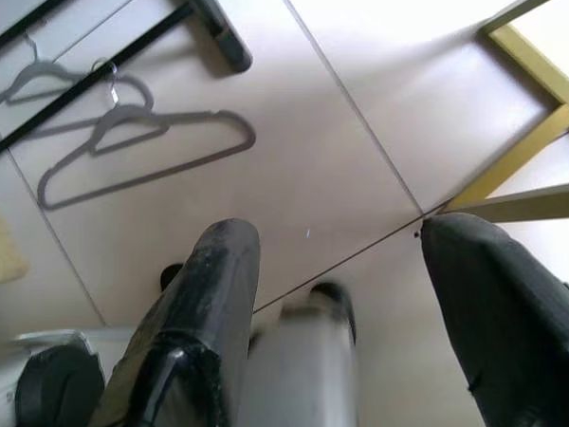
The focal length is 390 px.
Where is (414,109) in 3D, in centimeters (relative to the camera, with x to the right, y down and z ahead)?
(19.5, -15.6, 56.6)

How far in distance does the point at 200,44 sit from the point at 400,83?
30.7 centimetres

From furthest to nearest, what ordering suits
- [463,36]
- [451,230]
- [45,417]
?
1. [463,36]
2. [45,417]
3. [451,230]

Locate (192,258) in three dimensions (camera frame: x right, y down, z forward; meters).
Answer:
(-0.018, 0.009, 0.075)

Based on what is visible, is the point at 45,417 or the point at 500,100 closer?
the point at 45,417

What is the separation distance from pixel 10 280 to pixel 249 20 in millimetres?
594

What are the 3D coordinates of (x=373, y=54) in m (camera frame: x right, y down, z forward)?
(0.131, -0.236, 0.559)

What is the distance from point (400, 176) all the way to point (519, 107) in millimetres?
197

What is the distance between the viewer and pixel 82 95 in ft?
1.915

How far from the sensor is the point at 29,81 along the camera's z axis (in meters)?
0.581

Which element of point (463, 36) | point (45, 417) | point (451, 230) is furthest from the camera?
point (463, 36)

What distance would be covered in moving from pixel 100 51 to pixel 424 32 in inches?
19.18

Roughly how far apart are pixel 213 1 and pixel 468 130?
16.63 inches

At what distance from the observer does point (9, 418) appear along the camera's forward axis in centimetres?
29.5

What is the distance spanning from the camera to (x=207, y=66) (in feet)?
1.869

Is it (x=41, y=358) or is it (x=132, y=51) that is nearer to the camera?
(x=41, y=358)

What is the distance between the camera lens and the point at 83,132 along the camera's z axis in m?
0.596

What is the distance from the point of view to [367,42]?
0.557 m

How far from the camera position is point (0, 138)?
0.605 metres

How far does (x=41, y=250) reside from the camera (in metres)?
0.640

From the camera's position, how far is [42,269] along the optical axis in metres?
0.645

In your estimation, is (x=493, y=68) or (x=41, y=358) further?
(x=493, y=68)

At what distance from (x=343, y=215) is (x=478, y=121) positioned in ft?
0.805
